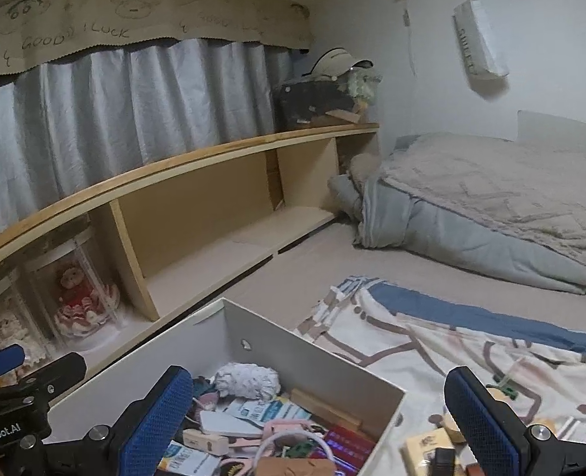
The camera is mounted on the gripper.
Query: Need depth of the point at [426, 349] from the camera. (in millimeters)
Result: 390
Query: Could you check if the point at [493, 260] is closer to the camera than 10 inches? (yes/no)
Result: No
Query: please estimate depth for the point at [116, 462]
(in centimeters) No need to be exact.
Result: 5
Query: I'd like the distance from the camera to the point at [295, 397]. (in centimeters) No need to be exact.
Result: 33
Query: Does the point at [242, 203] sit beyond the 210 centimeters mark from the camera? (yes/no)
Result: No
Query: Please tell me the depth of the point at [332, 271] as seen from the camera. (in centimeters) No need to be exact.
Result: 68
